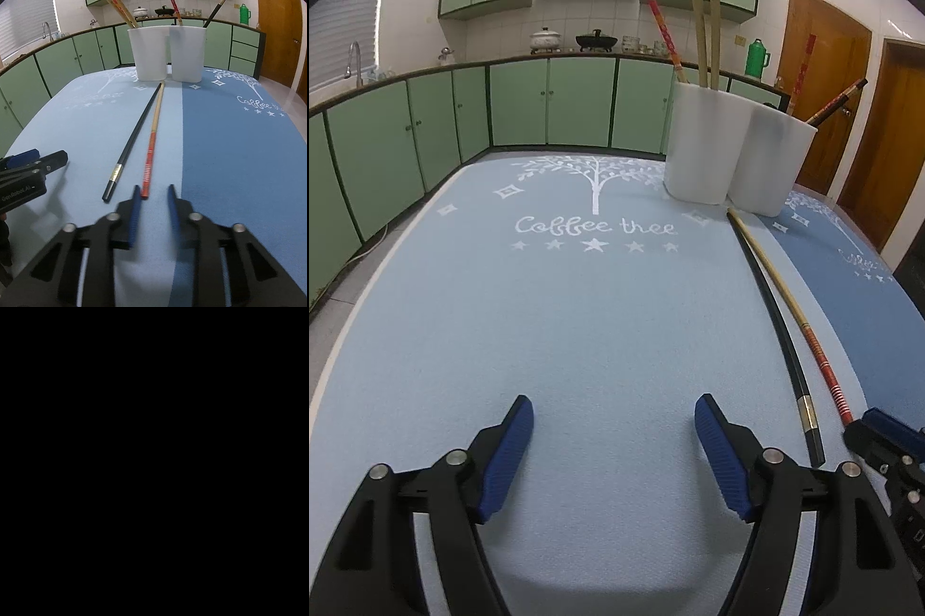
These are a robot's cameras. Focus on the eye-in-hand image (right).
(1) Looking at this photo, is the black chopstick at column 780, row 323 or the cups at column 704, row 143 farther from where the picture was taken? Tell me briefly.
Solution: It would be the cups.
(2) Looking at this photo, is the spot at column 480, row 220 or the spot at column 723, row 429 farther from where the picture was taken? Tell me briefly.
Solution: It would be the spot at column 480, row 220.
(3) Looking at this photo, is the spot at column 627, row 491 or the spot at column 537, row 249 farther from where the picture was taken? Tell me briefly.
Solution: It would be the spot at column 537, row 249.
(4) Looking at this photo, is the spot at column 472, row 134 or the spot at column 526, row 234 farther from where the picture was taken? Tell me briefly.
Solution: It would be the spot at column 472, row 134.
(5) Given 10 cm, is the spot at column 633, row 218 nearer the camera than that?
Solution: No
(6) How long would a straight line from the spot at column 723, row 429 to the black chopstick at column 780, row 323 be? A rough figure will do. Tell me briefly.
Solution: approx 11 cm
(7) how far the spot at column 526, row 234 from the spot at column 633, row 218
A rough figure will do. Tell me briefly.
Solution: Around 9 cm.
